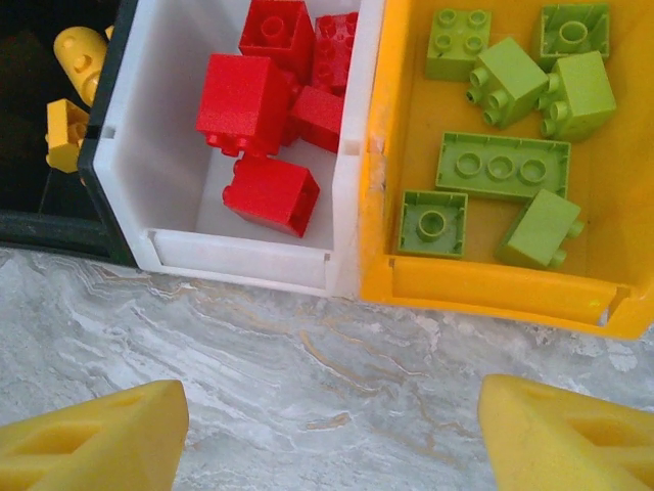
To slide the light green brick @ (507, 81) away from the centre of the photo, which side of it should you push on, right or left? left
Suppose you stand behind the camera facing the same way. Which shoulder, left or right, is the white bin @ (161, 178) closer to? left
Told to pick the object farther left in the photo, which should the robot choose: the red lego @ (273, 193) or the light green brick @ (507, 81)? the red lego
